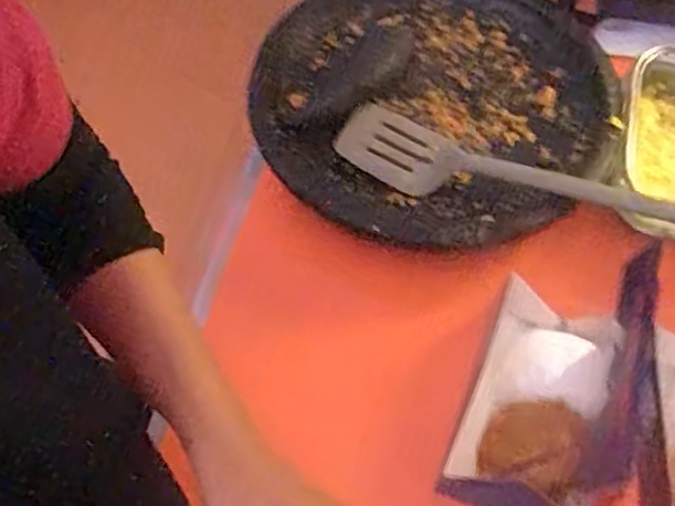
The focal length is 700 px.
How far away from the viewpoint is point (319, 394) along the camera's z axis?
24.50 inches

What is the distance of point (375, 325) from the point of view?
0.614 meters

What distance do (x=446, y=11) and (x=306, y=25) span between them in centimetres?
15.1

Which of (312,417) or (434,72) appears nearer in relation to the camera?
(312,417)

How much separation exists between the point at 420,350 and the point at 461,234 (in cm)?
10.6

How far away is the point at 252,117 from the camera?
2.134 ft

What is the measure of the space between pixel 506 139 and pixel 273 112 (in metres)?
0.222

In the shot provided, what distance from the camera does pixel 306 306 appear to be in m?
0.633

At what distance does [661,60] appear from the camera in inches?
27.21

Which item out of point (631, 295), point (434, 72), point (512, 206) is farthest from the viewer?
point (434, 72)

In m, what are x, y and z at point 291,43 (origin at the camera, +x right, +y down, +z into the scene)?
(-0.048, -0.216, 0.716)

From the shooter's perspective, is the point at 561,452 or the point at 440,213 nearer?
the point at 561,452

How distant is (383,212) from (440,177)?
0.062 meters

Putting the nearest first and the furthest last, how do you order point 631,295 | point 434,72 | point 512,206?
point 631,295 < point 512,206 < point 434,72

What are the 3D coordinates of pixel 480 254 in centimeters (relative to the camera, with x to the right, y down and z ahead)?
(12.0, 0.1, 58.1)

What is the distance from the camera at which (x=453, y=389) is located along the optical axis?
1.922 ft

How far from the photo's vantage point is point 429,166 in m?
0.631

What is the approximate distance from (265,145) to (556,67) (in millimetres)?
304

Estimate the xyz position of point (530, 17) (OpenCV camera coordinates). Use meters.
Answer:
(0.203, -0.247, 0.722)

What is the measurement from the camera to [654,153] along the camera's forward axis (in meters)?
0.680

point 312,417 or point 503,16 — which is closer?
point 312,417

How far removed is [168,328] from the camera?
366 mm

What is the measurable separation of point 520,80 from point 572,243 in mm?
206
